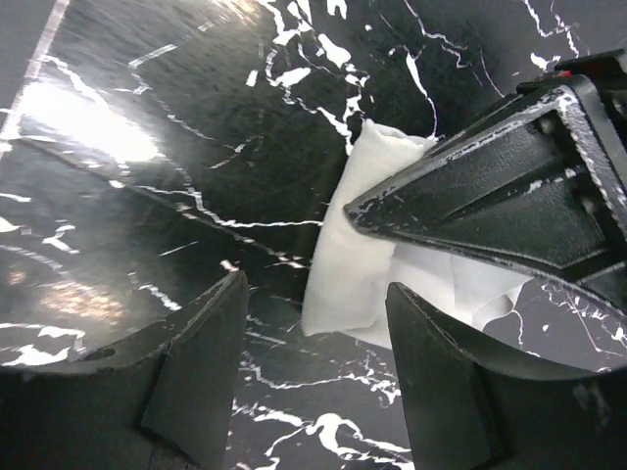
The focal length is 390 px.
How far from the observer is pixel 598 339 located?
261mm

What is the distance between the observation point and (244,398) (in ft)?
0.610

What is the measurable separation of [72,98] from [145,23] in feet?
0.118

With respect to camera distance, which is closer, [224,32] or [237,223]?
[224,32]

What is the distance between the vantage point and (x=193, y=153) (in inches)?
5.85

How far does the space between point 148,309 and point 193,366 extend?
83 millimetres

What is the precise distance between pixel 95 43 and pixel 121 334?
11.1cm

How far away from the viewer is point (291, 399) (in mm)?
194

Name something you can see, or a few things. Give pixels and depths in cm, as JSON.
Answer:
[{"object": "black marbled table", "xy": [146, 196], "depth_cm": 14.8}]

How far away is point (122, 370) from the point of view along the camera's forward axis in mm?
62

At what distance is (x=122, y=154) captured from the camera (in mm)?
141

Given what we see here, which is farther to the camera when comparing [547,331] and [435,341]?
[547,331]

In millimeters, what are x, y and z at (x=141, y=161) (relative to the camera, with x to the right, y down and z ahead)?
(-66, -29, 144)

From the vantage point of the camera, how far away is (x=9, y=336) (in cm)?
14.6

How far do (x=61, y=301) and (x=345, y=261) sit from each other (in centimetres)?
11.2

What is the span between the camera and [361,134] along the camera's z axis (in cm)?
16.3

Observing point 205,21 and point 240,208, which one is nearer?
point 205,21

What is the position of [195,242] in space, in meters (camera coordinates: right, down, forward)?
(-0.050, 0.001, 0.158)
